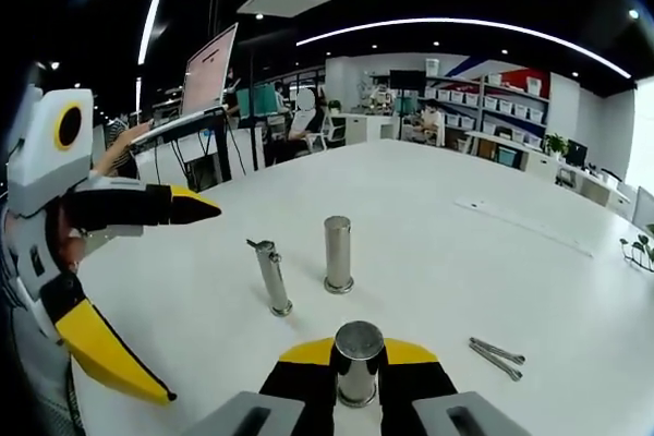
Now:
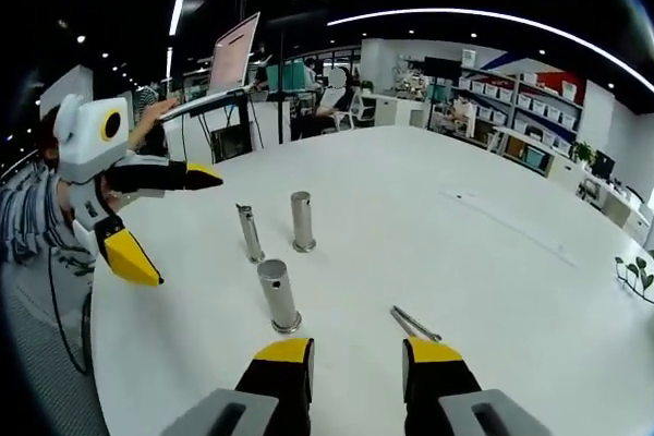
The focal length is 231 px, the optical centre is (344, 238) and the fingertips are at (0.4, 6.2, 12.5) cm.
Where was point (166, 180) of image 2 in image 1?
[144, 211]
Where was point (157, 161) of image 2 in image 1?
[131, 185]
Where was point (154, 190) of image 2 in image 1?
[128, 226]
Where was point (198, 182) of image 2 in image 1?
[188, 213]
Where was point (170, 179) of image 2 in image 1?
[150, 210]
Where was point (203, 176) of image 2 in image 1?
[194, 204]
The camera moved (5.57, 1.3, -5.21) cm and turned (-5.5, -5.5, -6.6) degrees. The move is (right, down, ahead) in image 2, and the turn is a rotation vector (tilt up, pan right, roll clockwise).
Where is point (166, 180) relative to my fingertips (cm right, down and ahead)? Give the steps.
Same point in image 1: (144, 211)
Lens distortion: too large to triangulate
Estimated depth ≈ 18.2 cm
Right of the camera ≈ -18.7 cm
Down from the camera ≈ -6.1 cm
From the fingertips = (right, down, depth) - fingertips = (-18.7, -6.1, 18.2) - (0.4, 6.2, 12.5) = (-19.1, -12.3, 5.7) cm
If I closed now, would that point be between the fingertips? no
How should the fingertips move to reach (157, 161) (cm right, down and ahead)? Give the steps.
Same point in image 1: (131, 185)
Lens distortion: too large to triangulate
Estimated depth ≈ 16.9 cm
Right of the camera ≈ -19.3 cm
Down from the camera ≈ -7.9 cm
From the fingertips = (right, down, depth) - fingertips = (-19.3, -7.9, 16.9) - (0.4, 6.2, 12.5) = (-19.7, -14.1, 4.4) cm
If I closed now, would that point be between the fingertips? no
